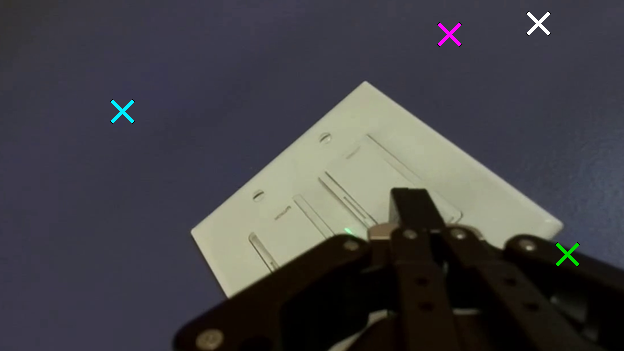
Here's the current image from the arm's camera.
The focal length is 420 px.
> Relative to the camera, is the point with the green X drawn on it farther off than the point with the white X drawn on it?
Nope
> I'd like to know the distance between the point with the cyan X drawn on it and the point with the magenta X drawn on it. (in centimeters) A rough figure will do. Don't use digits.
Twenty-two centimetres
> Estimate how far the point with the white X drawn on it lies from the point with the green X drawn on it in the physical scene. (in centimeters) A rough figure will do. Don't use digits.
Fourteen centimetres
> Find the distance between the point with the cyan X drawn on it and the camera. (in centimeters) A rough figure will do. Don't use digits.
Thirty centimetres
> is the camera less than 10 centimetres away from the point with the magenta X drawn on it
Nope
